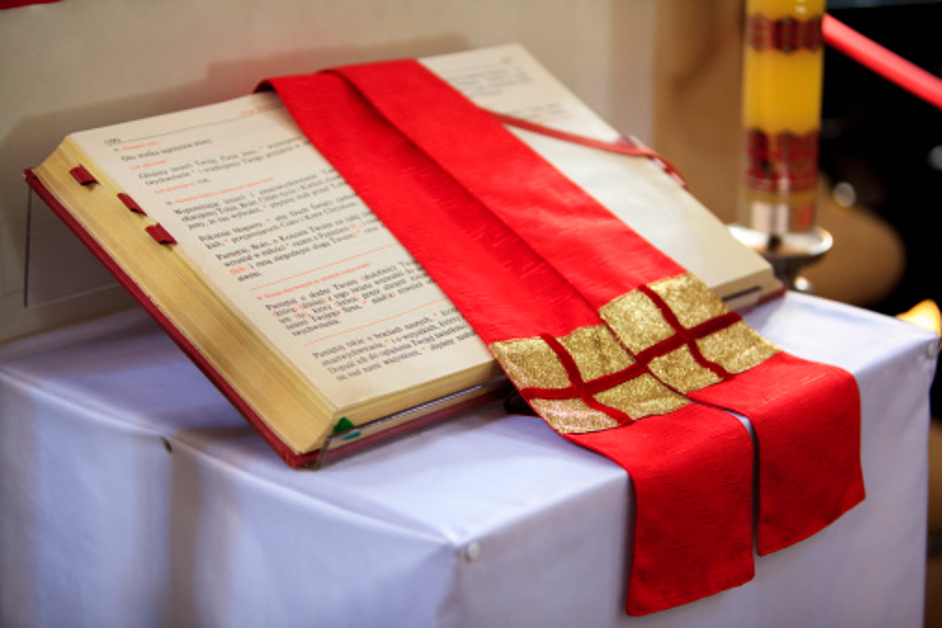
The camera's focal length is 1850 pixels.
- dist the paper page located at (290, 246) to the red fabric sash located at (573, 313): 18 cm
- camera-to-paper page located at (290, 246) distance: 110 cm
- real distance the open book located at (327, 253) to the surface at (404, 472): 17 cm
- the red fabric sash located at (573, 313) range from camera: 113 cm
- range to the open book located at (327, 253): 111 cm
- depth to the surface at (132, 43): 123 cm
